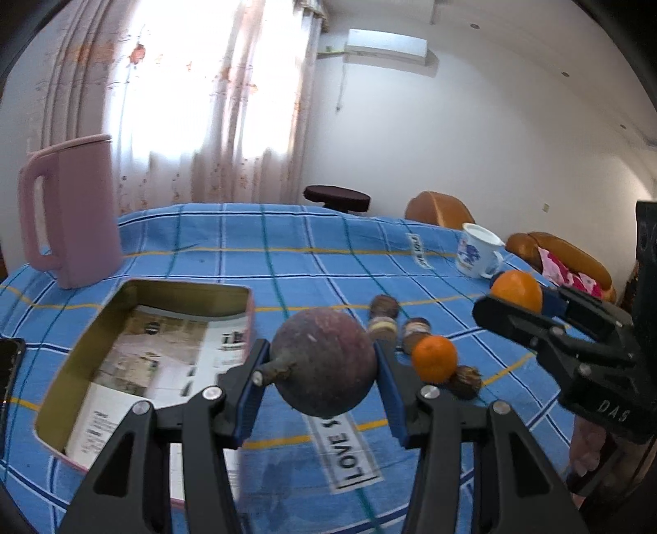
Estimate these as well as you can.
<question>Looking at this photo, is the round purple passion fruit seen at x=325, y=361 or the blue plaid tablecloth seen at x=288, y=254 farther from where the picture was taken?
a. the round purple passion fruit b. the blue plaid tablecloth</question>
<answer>b.</answer>
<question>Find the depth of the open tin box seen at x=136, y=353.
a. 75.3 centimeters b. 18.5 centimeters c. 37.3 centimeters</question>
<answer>b.</answer>
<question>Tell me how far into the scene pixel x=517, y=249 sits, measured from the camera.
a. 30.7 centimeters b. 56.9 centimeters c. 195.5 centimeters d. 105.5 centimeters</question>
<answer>c.</answer>
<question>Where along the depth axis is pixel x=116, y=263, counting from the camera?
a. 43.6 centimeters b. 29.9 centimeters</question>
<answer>b.</answer>
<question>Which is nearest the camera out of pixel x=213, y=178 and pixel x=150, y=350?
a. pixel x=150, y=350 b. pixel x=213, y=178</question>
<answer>a.</answer>
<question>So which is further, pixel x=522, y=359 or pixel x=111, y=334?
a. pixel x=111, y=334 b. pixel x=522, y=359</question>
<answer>b.</answer>
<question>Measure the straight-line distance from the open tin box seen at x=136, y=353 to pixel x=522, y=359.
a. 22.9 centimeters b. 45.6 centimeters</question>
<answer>b.</answer>
